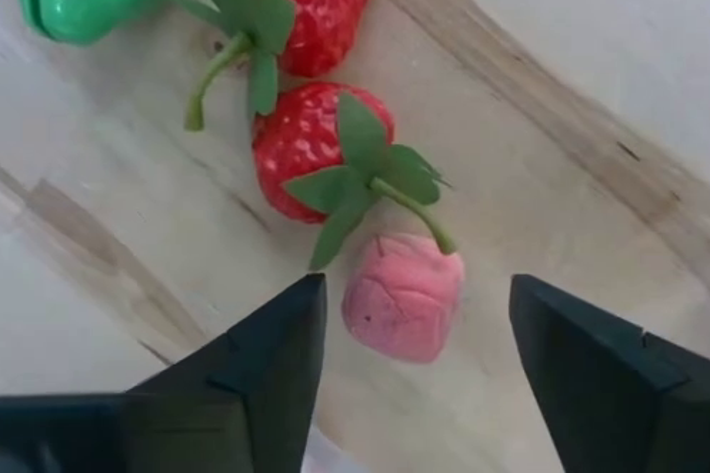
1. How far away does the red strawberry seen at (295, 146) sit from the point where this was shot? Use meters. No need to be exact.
0.09
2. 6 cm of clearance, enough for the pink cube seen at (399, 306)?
Yes.
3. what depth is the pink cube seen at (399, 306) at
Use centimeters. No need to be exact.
10
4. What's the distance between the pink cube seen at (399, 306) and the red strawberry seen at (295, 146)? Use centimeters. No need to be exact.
4
